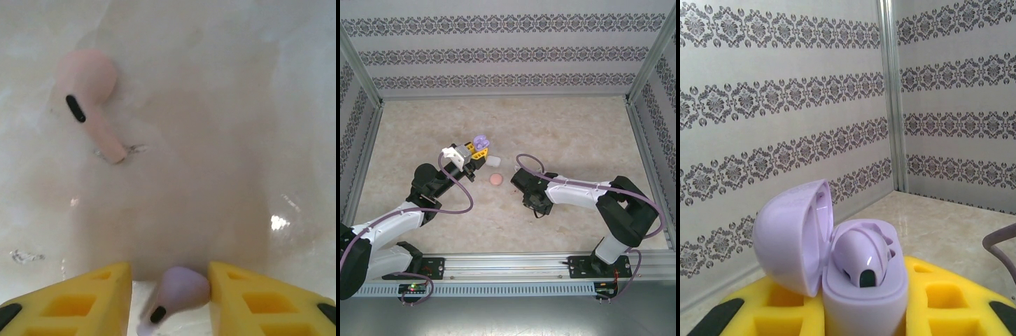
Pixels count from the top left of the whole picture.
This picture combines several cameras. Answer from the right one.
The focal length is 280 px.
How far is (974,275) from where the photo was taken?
0.464 m

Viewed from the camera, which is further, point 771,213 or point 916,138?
point 916,138

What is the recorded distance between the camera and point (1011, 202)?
69.6 centimetres

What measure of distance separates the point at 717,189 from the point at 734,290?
7.64 inches

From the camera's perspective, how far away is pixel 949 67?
71.4cm

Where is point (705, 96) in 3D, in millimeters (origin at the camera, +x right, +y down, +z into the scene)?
(-258, -129, 513)

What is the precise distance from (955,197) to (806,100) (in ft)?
1.687

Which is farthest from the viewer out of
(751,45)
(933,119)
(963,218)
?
(933,119)

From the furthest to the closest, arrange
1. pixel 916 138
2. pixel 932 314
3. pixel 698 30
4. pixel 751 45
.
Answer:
pixel 916 138
pixel 751 45
pixel 698 30
pixel 932 314

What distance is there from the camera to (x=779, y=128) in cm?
62.2

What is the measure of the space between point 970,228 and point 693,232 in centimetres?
57.1

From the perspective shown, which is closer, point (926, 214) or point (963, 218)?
point (963, 218)

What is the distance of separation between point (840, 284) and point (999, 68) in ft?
2.373

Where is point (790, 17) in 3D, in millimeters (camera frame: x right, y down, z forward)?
(-125, -330, 611)

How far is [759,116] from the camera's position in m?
0.587

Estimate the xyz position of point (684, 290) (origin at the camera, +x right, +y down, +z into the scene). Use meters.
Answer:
(-0.303, 0.226, 0.519)

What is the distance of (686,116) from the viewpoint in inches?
19.52

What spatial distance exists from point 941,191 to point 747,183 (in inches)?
22.24

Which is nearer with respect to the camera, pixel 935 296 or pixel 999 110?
pixel 935 296

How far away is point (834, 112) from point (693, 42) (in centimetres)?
33.8

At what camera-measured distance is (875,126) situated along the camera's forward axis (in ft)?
2.757

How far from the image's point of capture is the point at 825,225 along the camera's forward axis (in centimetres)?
8.6

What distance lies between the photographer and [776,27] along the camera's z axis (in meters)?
0.590
